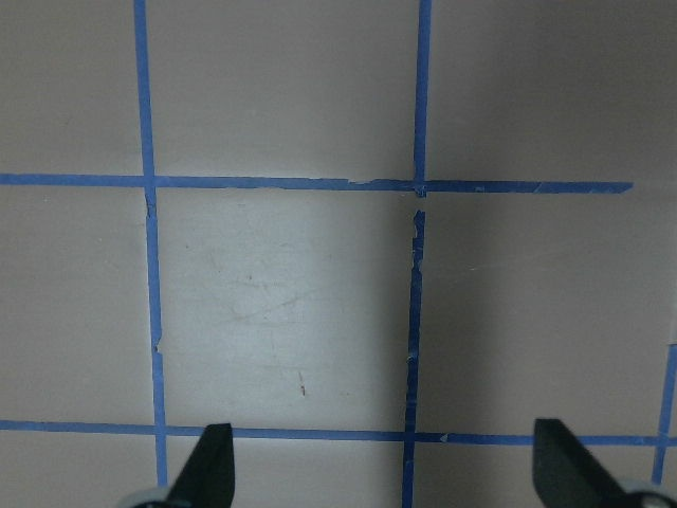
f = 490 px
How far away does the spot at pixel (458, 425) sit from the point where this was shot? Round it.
Approximately 47 centimeters.

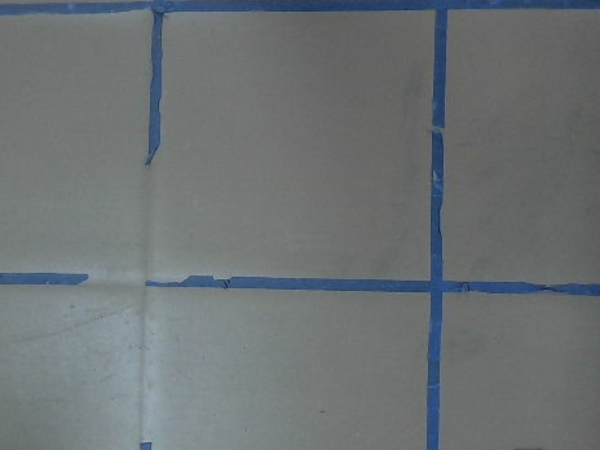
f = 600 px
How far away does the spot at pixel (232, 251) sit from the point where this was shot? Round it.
Approximately 52 centimeters.

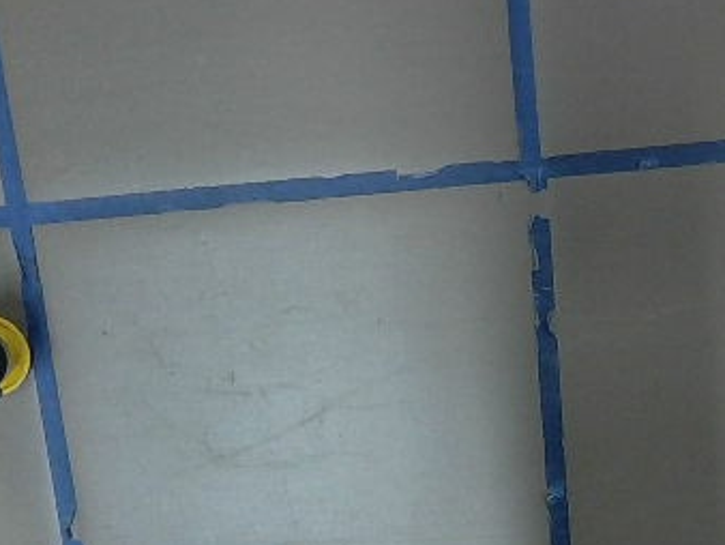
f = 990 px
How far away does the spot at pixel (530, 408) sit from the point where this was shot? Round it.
Approximately 47 centimeters.

